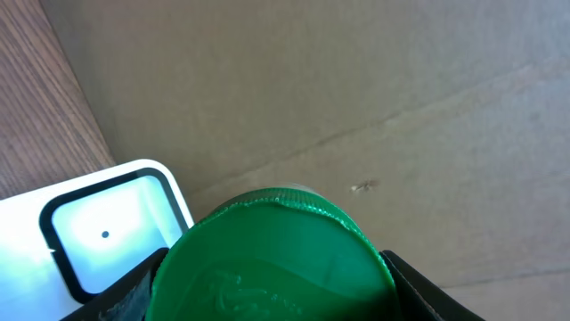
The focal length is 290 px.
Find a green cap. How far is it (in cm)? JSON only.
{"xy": [276, 261], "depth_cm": 7.9}
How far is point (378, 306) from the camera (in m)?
0.076
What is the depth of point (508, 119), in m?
0.197
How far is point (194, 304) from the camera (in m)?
0.078
